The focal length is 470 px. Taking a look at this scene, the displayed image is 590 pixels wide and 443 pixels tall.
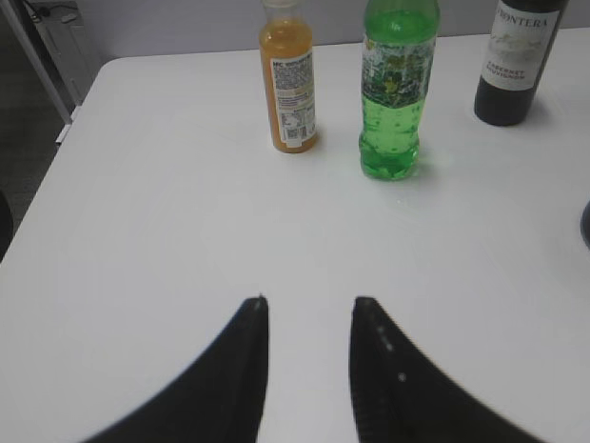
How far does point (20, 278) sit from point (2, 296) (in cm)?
2.0

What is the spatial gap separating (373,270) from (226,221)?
14.9 centimetres

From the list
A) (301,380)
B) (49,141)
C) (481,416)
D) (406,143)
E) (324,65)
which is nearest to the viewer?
(481,416)

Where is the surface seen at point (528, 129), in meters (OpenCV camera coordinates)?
(0.254, -0.101, 0.507)

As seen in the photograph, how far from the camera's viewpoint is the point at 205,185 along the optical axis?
49.0cm

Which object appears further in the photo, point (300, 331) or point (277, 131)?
point (277, 131)

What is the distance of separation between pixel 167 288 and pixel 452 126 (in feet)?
1.145

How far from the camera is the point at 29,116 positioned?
178.0 centimetres

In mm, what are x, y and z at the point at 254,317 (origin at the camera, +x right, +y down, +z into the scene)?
(-9, 21, 104)

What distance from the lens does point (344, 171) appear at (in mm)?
488

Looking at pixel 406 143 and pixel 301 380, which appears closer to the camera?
pixel 301 380

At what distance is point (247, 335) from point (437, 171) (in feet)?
1.368

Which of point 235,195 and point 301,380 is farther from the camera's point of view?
point 235,195

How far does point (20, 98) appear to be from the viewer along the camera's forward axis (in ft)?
6.117

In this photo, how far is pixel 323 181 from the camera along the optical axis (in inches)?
18.94

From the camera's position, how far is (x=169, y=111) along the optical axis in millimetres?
578

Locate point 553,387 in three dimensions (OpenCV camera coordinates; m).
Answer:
(0.179, 0.114, 0.327)

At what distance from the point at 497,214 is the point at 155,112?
40.8 centimetres

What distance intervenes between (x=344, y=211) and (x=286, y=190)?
67 millimetres

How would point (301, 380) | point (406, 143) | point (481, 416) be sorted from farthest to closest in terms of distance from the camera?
point (406, 143), point (301, 380), point (481, 416)

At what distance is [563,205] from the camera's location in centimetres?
43.2

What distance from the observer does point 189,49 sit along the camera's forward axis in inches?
25.96

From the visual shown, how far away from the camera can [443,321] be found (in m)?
0.366
